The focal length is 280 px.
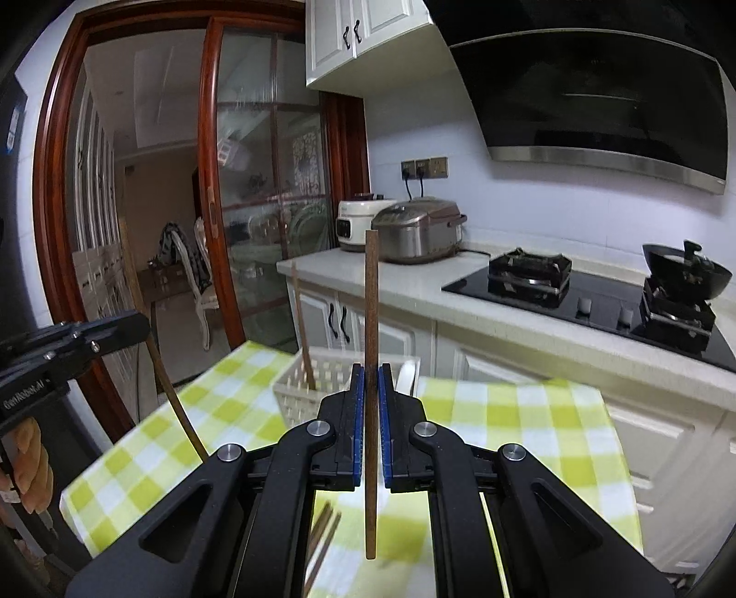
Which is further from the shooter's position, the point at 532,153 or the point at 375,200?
the point at 375,200

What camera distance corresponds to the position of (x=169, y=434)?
0.370 m

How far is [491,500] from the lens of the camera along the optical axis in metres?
0.061

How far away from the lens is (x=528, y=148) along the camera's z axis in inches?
29.11

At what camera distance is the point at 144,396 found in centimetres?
150.7

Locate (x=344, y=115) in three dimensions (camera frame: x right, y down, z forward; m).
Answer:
(-0.141, -1.043, 1.319)

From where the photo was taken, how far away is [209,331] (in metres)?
2.166

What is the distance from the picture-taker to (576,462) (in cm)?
27.3

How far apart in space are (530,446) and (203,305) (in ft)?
7.806

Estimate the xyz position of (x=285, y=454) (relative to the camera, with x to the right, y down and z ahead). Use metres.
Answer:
(-0.023, 0.041, 0.067)

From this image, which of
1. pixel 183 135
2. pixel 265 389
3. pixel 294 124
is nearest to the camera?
pixel 265 389

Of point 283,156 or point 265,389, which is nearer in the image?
point 265,389

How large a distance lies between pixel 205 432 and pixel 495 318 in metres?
0.572

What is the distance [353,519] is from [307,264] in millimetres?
965

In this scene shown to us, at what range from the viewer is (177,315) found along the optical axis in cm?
310.7

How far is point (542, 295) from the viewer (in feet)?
1.962

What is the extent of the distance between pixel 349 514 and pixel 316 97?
67.13 inches
